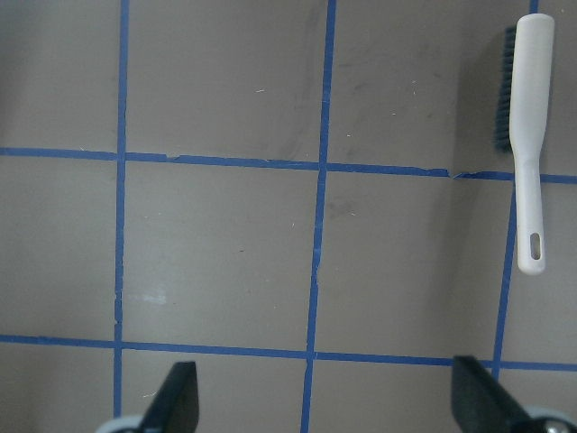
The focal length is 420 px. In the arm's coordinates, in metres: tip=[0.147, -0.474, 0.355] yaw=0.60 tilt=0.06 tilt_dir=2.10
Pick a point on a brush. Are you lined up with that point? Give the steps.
Brush: at (527, 53)
Going straight down, the gripper lands at: (301, 253)
Error right in the picture ≈ 0.242 m
Error up in the picture ≈ 0.212 m
Picture right, in the arm's axes = (cos(yaw), sin(yaw)) = (cos(0.60), sin(0.60)) = (0.825, 0.565)
Picture up, in the arm's axes = (-sin(yaw), cos(yaw)) = (-0.565, 0.825)
Move = error right * picture right + error up * picture up = 0.242 * (0.825, 0.565) + 0.212 * (-0.565, 0.825) = (0.080, 0.312) m
Goal = tip + move = (0.147, -0.474) + (0.080, 0.312) = (0.227, -0.162) m
Distance to move = sqrt(0.080^2 + 0.312^2) = 0.322 m
Lined up (within 0.02 m)? 0.322 >= 0.02, so no
